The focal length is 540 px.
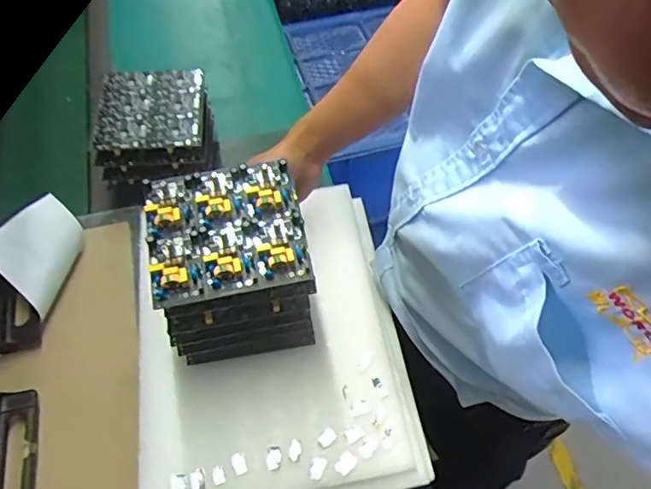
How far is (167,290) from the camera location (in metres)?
0.460

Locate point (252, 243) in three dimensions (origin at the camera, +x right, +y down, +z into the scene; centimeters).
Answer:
(-6.7, -0.1, 49.7)

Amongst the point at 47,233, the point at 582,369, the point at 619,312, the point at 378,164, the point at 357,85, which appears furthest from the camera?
the point at 378,164

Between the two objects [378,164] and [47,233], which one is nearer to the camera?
[47,233]

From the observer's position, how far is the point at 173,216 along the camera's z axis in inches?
19.40

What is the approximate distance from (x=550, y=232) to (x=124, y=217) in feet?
1.902

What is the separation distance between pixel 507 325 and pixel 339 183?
429 millimetres

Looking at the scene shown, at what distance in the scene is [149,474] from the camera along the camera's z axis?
51.5cm

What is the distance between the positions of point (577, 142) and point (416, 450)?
378mm

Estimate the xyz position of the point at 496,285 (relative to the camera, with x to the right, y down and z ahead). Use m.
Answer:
(0.102, 0.024, 0.320)

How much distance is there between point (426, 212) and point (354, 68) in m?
0.214

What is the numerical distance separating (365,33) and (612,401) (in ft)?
3.962

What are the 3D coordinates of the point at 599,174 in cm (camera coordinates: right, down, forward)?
(12.4, -3.1, 24.4)

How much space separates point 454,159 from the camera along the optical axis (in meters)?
0.382

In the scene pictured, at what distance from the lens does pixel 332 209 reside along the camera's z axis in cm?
72.1

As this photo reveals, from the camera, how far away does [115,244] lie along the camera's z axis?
2.293 ft

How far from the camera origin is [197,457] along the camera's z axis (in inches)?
20.52

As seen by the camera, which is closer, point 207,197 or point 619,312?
point 619,312

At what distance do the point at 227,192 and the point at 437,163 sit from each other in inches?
8.04

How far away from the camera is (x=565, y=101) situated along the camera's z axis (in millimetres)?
257

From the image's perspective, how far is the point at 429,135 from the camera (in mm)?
428

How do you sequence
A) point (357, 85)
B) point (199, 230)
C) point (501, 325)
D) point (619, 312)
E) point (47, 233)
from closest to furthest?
point (619, 312) → point (501, 325) → point (199, 230) → point (357, 85) → point (47, 233)
